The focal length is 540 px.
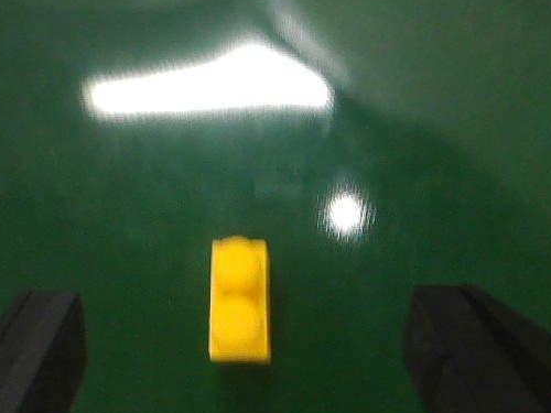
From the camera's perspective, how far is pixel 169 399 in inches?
12.31

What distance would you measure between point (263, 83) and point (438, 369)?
349mm

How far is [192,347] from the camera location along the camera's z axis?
32.3 centimetres

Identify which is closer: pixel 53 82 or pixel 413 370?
pixel 413 370

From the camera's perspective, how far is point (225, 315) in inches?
11.60

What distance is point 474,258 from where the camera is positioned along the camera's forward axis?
370mm

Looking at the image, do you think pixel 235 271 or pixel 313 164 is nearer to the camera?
pixel 235 271

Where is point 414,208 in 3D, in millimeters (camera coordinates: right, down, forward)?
(93, 1, 372)

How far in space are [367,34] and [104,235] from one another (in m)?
0.260

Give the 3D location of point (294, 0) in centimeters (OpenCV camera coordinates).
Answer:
(1.7, -17.9, 46.8)

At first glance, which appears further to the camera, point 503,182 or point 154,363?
point 503,182

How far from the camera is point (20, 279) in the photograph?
13.83 inches

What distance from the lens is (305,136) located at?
40.3 centimetres

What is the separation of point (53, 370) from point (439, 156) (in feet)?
1.189

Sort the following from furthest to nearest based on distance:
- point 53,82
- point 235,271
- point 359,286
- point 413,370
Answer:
point 53,82 → point 359,286 → point 235,271 → point 413,370

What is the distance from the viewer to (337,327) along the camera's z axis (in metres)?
0.338

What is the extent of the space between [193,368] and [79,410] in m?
0.068

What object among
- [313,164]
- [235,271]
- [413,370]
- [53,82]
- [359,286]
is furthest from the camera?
[53,82]

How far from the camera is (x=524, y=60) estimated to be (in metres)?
0.434

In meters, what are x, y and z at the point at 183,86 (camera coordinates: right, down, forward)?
(-0.073, -0.096, 0.428)

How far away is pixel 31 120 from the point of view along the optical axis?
1.362 feet

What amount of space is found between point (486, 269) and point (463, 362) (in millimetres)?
280
